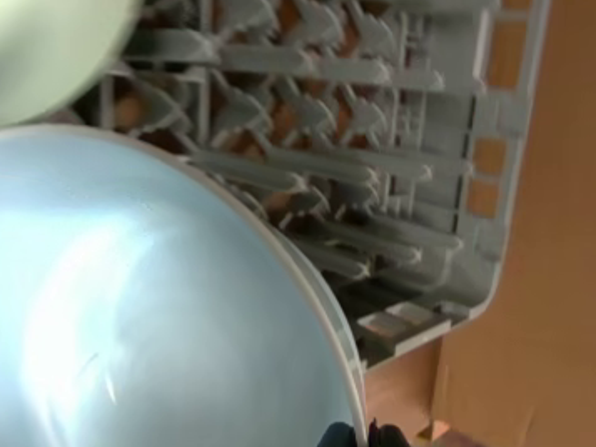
Q1. Tell me the distance from the viewpoint to the surface at (184, 89).
[1] 18 cm
[2] 29 cm
[3] 7 cm
[4] 11 cm
A1. 2

Q2. Determine whether the pale blue-white bowl seen at (82, 352) is positioned at a distance of less than 30 cm from the camera.
[1] Yes
[2] No
A2. 1

Q3. What's the camera's distance to the grey dishwasher rack seen at (331, 102)?
[1] 75 cm
[2] 36 cm
A3. 2

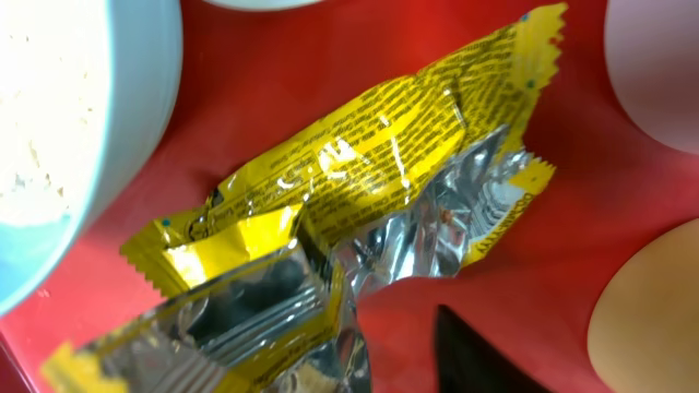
Q4. Tell me the distance from the viewpoint to the surface at (34, 27).
[1] 3 cm
[2] 8 cm
[3] 17 cm
[4] 2 cm
A4. 2

Q5. Determine whether the crinkled yellow-and-silver foil wrapper seen at (371, 187) is positioned at a distance of less than 3.4 cm from the camera.
[1] Yes
[2] No
A5. 2

Q6. What's the camera's distance to the surface at (680, 100)?
[1] 9 cm
[2] 6 cm
A6. 1

